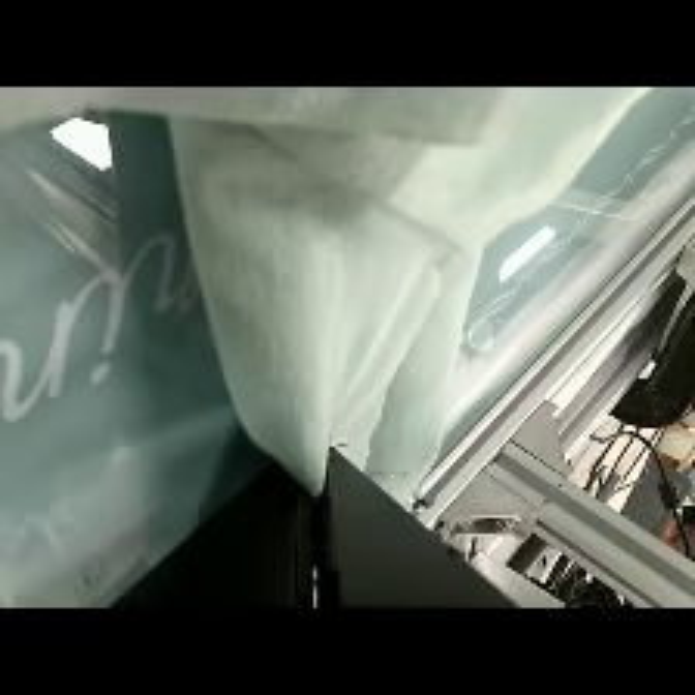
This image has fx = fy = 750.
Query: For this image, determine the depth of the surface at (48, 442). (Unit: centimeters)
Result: It's 13.1 cm away.
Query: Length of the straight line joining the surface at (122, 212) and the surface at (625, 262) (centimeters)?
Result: The distance is about 30.8 cm.
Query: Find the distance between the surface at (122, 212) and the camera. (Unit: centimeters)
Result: About 11.7 cm.
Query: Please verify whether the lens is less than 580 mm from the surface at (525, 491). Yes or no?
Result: yes
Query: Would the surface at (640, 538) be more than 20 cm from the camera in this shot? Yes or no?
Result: yes
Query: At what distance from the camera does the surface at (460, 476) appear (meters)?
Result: I'd say 0.296 m.
